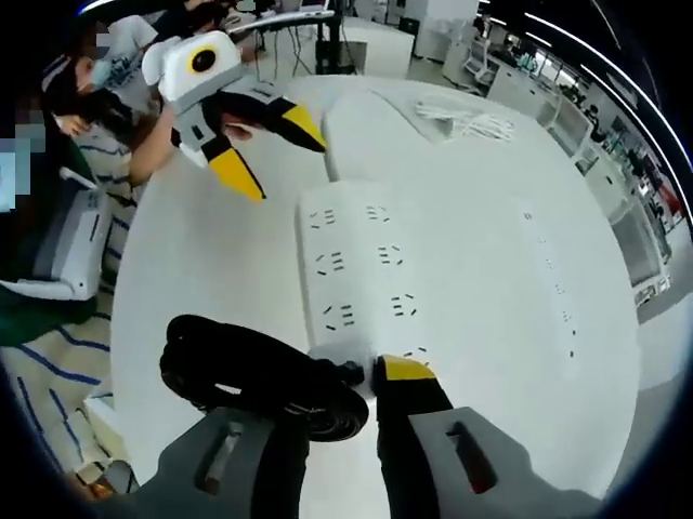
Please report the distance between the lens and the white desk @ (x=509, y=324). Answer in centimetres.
approx. 20.8 centimetres
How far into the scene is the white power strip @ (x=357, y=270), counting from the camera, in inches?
approx. 7.7 inches
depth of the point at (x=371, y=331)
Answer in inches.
approx. 6.7 inches
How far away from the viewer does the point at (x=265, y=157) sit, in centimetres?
approx. 29.6 centimetres
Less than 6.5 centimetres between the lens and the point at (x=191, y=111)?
no
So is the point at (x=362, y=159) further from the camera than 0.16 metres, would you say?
yes
